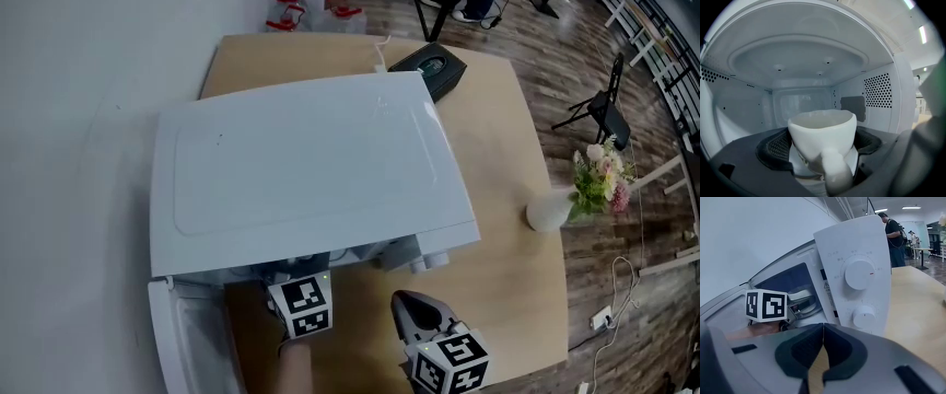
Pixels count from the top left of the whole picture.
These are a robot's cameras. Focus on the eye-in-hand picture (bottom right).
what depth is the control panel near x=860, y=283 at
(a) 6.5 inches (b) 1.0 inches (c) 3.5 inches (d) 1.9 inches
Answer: c
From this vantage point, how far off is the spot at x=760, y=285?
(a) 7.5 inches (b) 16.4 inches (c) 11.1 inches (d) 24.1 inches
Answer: c
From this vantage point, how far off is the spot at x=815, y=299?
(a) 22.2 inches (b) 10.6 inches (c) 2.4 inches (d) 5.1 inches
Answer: b
